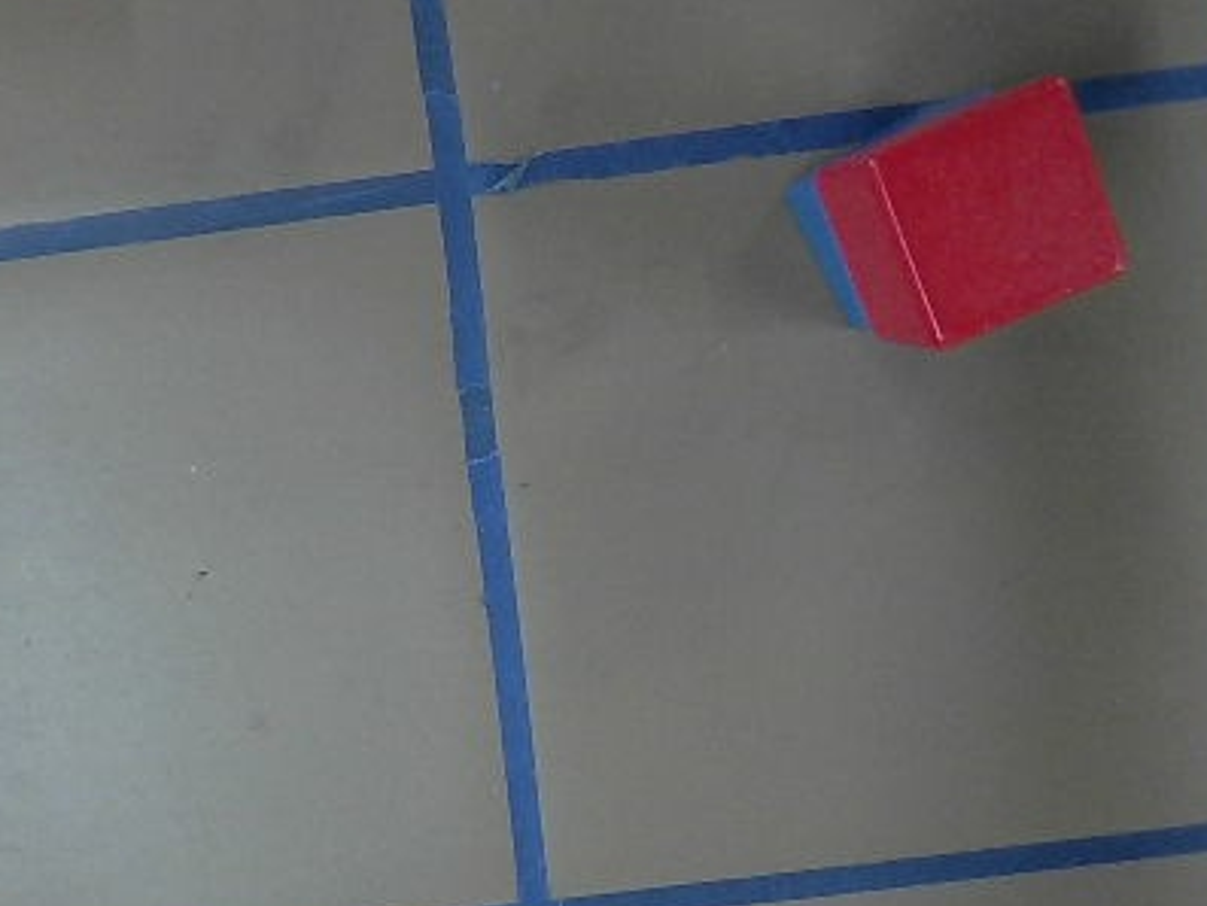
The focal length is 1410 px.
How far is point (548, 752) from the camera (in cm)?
46.4
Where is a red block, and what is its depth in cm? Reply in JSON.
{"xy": [962, 223], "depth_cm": 33.6}
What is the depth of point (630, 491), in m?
0.446
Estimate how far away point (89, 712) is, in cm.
46.3
